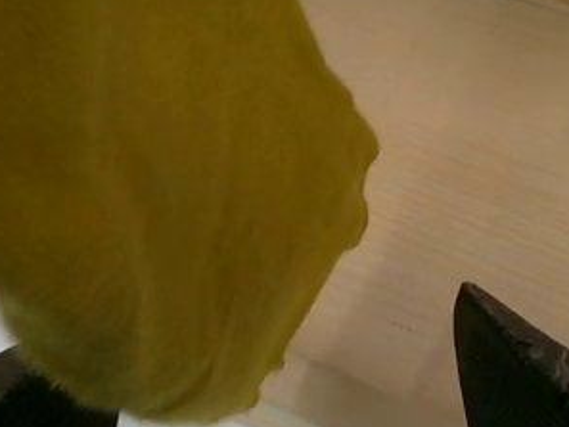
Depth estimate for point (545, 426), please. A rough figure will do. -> ~9 centimetres
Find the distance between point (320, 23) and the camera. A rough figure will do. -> ~34 centimetres
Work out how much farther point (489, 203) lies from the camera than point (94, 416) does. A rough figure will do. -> ~17 centimetres
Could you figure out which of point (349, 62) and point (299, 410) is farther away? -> Point (349, 62)
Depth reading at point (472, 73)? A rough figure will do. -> ~32 centimetres
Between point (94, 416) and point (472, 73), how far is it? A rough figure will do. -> ~24 centimetres
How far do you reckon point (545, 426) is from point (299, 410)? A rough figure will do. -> ~12 centimetres
